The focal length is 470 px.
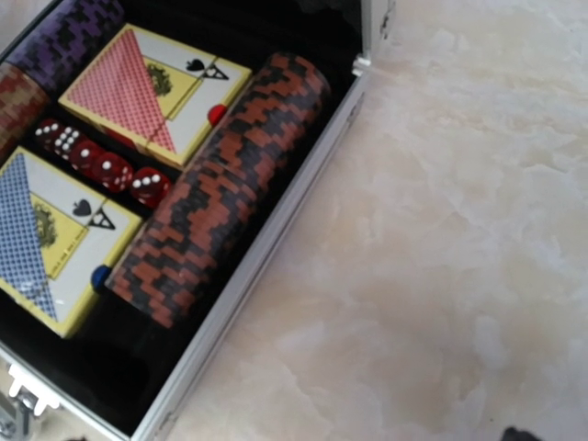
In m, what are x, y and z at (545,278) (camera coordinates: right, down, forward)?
(0.129, 0.029, 0.217)

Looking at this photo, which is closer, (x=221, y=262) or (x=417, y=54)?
(x=221, y=262)

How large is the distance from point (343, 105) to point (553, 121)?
0.440 feet

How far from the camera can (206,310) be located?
189mm

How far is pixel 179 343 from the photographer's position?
187 millimetres

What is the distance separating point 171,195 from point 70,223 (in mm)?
57

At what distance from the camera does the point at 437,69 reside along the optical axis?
0.27 metres

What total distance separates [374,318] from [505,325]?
0.06 meters

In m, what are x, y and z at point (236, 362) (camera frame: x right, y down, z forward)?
(-0.024, 0.065, 0.209)

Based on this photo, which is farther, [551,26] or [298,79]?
[551,26]

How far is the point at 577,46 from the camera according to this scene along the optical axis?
0.28 metres

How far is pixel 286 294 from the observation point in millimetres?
221

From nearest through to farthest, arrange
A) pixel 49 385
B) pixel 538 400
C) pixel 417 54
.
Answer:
pixel 49 385, pixel 538 400, pixel 417 54

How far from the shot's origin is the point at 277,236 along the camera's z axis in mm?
213

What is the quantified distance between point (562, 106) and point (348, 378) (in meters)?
0.20

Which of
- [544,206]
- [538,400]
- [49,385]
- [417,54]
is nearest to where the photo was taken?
[49,385]

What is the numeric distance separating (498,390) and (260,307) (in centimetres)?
11.8

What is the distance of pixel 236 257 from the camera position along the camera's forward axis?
0.20 m

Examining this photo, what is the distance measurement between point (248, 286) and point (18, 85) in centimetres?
16.5

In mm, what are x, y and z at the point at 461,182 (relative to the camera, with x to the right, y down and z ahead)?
(91, -20, 240)

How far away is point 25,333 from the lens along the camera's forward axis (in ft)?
0.62

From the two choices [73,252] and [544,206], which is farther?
[544,206]

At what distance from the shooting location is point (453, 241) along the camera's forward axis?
0.23 metres
